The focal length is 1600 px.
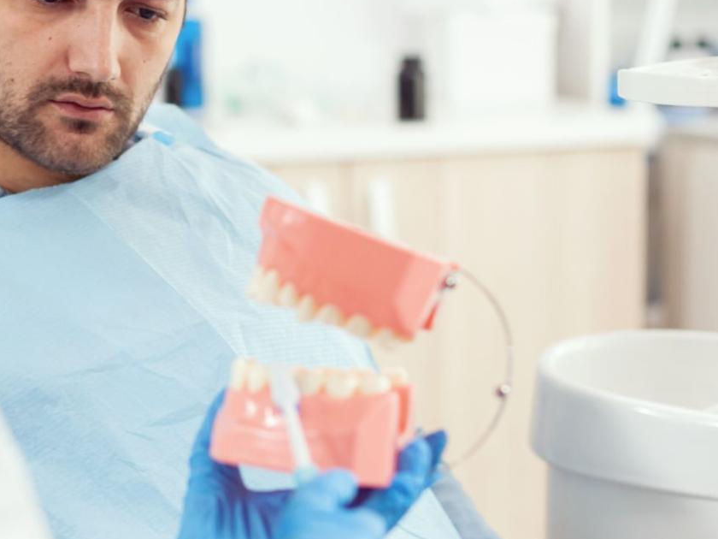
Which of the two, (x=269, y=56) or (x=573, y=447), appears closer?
(x=573, y=447)

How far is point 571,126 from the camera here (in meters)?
3.10

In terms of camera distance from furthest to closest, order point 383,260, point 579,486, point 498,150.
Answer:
point 498,150 → point 579,486 → point 383,260

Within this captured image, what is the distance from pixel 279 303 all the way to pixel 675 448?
590mm

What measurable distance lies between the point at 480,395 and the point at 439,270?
2078 millimetres

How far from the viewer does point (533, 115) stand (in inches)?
127

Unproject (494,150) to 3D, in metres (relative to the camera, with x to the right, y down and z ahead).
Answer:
(0.25, -0.22, 3.05)

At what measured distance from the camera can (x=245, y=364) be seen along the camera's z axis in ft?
3.55

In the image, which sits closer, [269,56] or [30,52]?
[30,52]

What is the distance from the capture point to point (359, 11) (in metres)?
3.45

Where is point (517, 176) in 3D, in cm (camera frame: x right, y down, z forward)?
(30, -18, 308)

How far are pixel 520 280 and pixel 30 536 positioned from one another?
2.42m

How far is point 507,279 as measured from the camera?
310cm

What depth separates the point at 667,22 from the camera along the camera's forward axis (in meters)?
3.34

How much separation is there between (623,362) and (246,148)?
117 centimetres

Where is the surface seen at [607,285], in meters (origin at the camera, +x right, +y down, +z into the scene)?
(0.48, 0.03, 3.19)

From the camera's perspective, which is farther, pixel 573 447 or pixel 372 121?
pixel 372 121

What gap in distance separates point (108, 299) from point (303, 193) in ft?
4.54

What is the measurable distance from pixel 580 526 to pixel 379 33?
194 cm

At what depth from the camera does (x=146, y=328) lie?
5.01 feet

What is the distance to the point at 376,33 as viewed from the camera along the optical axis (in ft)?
11.4

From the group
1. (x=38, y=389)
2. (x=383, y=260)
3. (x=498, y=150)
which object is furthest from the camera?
(x=498, y=150)

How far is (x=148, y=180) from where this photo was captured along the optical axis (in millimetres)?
1668
